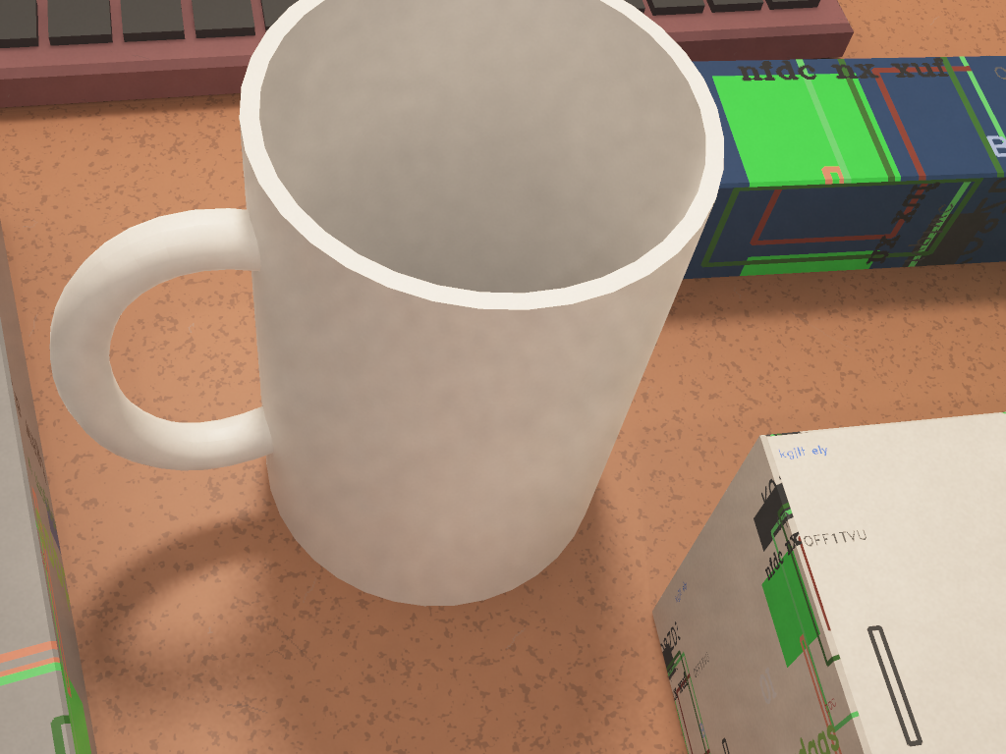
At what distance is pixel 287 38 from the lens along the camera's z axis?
0.198 meters

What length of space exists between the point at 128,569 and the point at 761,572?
13.7cm

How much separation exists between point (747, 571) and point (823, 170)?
0.415 feet

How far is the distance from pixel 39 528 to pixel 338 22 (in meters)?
0.111

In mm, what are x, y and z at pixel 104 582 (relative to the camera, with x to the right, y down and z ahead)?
(-86, 44, 259)

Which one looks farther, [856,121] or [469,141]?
[856,121]

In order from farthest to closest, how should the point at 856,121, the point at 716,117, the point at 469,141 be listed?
the point at 856,121, the point at 469,141, the point at 716,117

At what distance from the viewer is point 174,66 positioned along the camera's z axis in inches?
12.82

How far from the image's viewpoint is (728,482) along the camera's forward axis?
29.2 centimetres

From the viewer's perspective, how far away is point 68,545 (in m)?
0.262

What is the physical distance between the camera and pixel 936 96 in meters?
0.320

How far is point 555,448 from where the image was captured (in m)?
0.214

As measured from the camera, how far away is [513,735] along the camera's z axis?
0.252 metres

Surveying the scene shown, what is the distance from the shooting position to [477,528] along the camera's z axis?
234 millimetres

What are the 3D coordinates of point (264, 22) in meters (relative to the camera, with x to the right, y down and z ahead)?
(-0.066, -0.099, 0.335)

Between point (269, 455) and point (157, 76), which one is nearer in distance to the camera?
point (269, 455)

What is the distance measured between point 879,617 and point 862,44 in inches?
9.92

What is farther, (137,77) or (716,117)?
(137,77)

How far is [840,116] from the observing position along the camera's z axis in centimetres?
31.1

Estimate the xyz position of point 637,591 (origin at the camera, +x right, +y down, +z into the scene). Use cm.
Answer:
(3.0, 4.9, 27.3)

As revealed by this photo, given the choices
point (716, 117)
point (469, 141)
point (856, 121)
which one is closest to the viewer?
point (716, 117)

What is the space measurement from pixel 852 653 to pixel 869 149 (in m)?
0.163

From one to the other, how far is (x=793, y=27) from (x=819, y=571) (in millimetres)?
225
